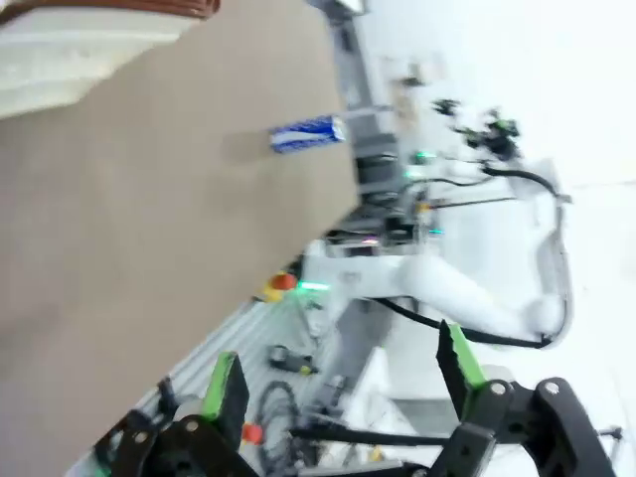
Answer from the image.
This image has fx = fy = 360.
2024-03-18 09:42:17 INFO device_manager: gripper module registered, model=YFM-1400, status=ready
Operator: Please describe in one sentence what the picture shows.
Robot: The picture shows a tilted, slightly blurry view from a gripper with two dark fingers, with a can on a brownish tabletop, part of a pale object with a brown edge at the upper left, and a white robot arm with cables and other equipment nearby.
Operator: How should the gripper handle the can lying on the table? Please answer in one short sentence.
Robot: It should grasp the can gently around its sides to avoid denting it or causing it to roll away.
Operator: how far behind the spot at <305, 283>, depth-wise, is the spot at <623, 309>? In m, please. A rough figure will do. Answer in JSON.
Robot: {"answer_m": 1.9}
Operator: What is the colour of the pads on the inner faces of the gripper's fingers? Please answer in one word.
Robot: Green
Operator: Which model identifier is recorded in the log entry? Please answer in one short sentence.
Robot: The recorded model identifier is YFM-1400.
